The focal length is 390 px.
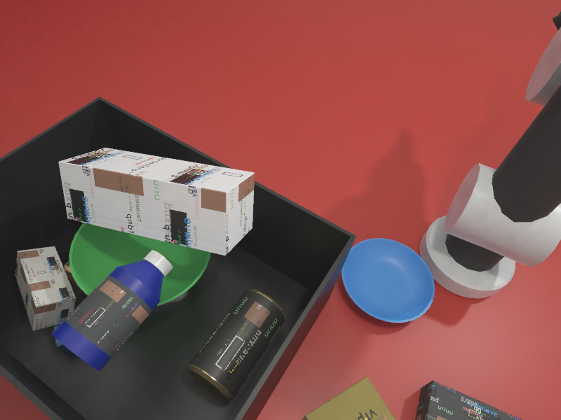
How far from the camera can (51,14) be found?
97.5 cm

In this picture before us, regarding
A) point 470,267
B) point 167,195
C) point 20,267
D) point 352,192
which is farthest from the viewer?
point 352,192

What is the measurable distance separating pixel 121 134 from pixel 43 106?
0.321 metres

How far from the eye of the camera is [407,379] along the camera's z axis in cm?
51.2

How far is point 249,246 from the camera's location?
589mm

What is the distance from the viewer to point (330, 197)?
0.690m

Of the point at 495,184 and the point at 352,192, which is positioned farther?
the point at 352,192

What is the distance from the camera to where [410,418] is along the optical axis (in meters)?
0.484

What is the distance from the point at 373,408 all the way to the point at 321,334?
0.113 m

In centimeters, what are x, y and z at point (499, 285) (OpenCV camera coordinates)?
(32.0, 11.0, 57.0)

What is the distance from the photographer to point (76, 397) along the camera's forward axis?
1.526ft

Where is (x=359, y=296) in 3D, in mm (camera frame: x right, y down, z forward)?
(115, 126, 569)

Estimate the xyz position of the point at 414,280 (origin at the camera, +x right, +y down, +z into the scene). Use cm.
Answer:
(20.4, 10.7, 59.2)

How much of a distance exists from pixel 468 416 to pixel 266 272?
0.310 meters

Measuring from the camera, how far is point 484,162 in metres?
0.777

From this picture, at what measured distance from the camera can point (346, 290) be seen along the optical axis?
22.91 inches

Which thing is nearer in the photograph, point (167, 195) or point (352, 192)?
point (167, 195)

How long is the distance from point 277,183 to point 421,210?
25.9 cm

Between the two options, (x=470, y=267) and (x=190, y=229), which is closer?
(x=190, y=229)

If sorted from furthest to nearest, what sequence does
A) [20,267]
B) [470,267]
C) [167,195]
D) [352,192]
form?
1. [352,192]
2. [470,267]
3. [20,267]
4. [167,195]

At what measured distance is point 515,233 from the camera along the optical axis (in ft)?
1.595

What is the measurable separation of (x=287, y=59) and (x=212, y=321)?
66.8 centimetres

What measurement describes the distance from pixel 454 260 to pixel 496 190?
145 millimetres
